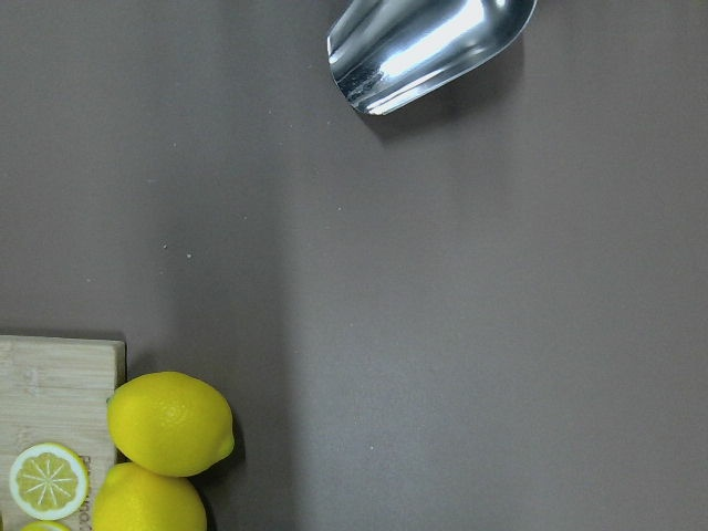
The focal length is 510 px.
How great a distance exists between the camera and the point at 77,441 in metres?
0.382

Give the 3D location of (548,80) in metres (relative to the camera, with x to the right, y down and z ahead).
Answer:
(0.139, -0.133, 0.370)

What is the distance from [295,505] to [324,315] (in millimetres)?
150

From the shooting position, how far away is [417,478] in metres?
0.392

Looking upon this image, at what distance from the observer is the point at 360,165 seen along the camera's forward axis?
0.379 m

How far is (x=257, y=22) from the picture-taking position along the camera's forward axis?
0.376m

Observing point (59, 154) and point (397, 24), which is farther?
point (59, 154)

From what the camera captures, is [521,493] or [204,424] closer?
[204,424]

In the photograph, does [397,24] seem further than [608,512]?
No

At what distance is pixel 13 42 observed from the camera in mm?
384

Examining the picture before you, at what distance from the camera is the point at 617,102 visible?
36.9 cm

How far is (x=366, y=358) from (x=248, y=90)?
0.720 feet

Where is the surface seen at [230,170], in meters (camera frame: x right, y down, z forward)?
(-0.093, -0.070, 0.383)

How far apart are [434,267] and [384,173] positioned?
79 millimetres

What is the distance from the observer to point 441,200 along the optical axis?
0.378m

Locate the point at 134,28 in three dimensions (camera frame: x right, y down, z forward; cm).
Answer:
(-16.5, -17.6, 38.0)

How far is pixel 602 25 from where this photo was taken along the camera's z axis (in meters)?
0.366

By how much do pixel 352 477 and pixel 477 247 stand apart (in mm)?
200

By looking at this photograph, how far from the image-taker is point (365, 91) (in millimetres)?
362

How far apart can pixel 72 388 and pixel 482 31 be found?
0.390 m

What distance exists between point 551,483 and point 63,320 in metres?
0.394
